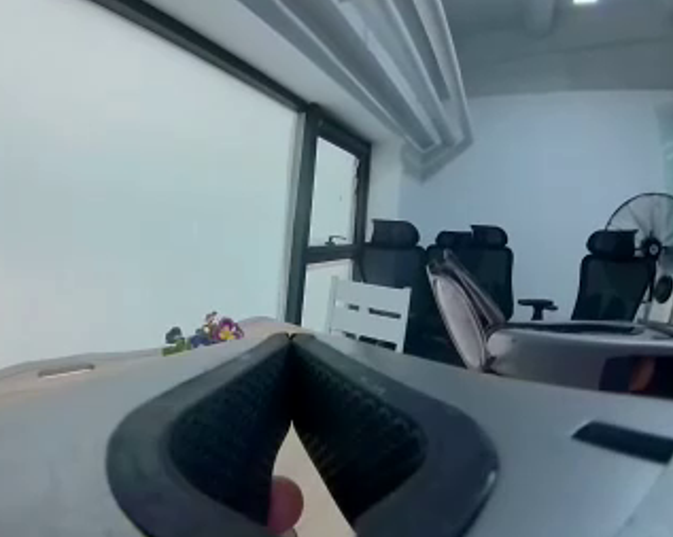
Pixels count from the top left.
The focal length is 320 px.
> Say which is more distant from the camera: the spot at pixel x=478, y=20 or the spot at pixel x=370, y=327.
That's the spot at pixel x=478, y=20.
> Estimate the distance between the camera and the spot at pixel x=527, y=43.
2.68 m or so.
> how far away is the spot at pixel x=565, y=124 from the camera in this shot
2.66 m from the camera.
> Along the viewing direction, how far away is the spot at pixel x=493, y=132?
Estimated at 2.97 m.
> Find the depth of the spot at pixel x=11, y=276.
0.64 m, roughly.
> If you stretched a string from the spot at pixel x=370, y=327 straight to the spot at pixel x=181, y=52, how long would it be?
That's roughly 1.41 m.
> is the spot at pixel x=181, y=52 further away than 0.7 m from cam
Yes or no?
Yes.
